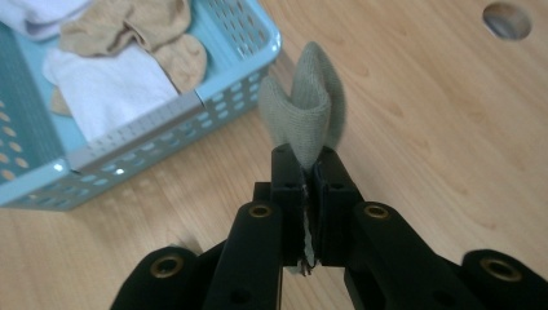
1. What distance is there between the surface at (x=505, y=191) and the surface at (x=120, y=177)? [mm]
Approx. 319 mm
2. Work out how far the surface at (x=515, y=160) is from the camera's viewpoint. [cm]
Approx. 24.6 cm
